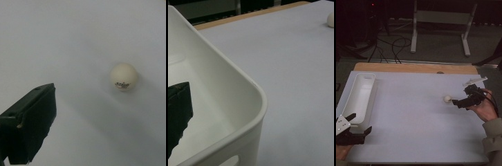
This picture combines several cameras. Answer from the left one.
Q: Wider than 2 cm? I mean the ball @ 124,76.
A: yes
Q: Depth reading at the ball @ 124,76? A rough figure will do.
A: ~20 cm
